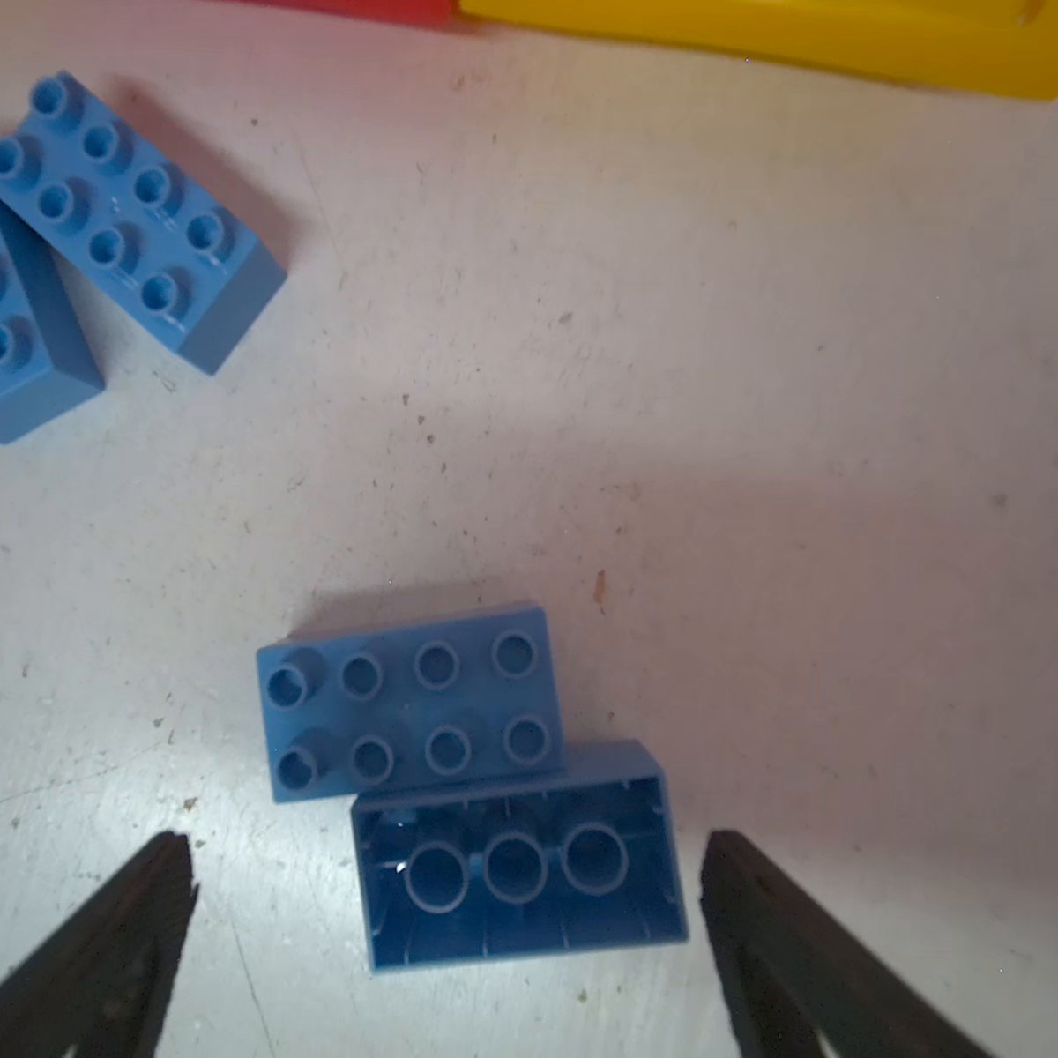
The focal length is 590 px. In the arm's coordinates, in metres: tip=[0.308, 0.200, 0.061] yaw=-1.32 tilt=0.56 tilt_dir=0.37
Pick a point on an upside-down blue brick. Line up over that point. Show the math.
Upside-down blue brick: pixel (518, 871)
Where the gripper would land: (460, 803)
Offset right in the image: about 0.012 m
Offset up in the image: about -0.013 m
Image right, in the arm's axes = (cos(yaw), sin(yaw)) = (cos(-1.32), sin(-1.32)) = (0.248, -0.969)
Image up, in the arm's axes = (-sin(yaw), cos(yaw)) = (0.969, 0.248)
Move = offset right * image right + offset up * image up = 0.012 * (0.248, -0.969) + (-0.013) * (0.969, 0.248) = (-0.010, -0.015) m
Target = tip + move = (0.308, 0.200) + (-0.010, -0.015) = (0.298, 0.185) m
Distance to move = sqrt((-0.010)^2 + (-0.015)^2) = 0.018 m
Lined up already (within 0.02 m)? 0.018 < 0.02, so yes
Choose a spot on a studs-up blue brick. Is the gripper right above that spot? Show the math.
Studs-up blue brick: pixel (408, 702)
Where the gripper would land: (460, 803)
Offset right in the image: about -0.011 m
Offset up in the image: about 0.018 m
Image right, in the arm's axes = (cos(yaw), sin(yaw)) = (cos(-1.32), sin(-1.32)) = (0.248, -0.969)
Image up, in the arm's axes = (-sin(yaw), cos(yaw)) = (0.969, 0.248)
Move = offset right * image right + offset up * image up = -0.011 * (0.248, -0.969) + 0.018 * (0.969, 0.248) = (0.015, 0.015) m
Target = tip + move = (0.308, 0.200) + (0.015, 0.015) = (0.323, 0.215) m
Distance to move = sqrt(0.015^2 + 0.015^2) = 0.021 m
Lined up (within 0.02 m)? 0.021 >= 0.02, so no
